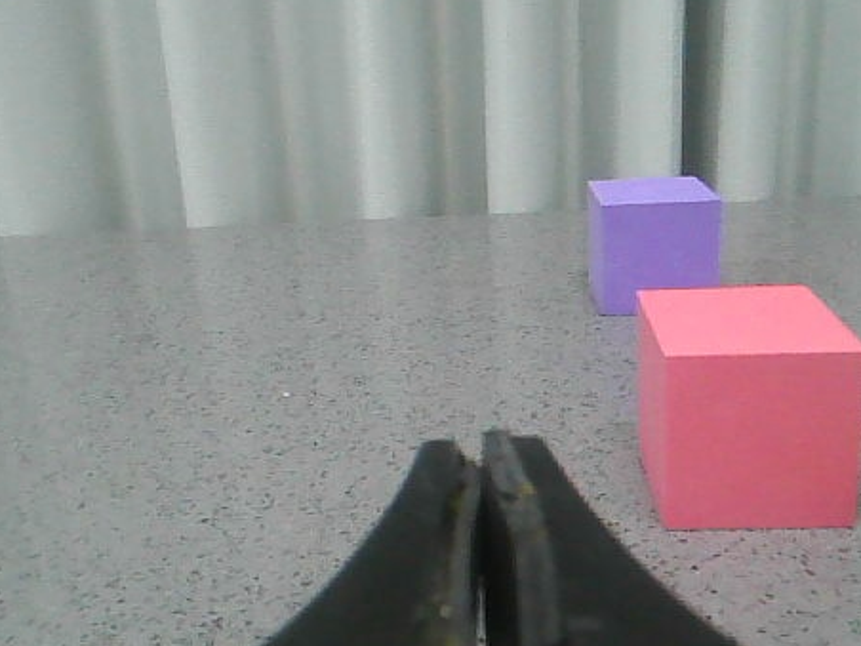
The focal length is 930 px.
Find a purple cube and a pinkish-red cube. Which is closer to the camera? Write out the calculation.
Purple cube: at (656, 225), depth ≈ 47.1 cm
Pinkish-red cube: at (749, 368), depth ≈ 28.0 cm
Compare the depths: 28.0 < 47.1
Closer: pinkish-red cube
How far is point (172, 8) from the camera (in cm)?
66.4
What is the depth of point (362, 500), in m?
0.324
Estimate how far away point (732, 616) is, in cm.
25.8
